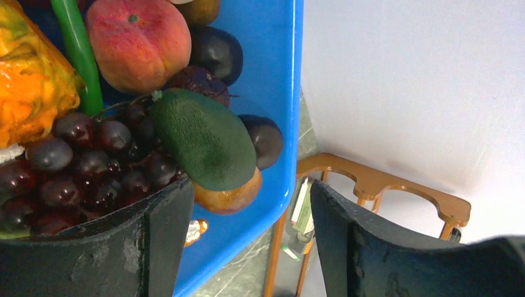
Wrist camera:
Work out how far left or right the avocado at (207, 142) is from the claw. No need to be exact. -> left by 3 cm
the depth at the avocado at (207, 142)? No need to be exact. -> 17 cm
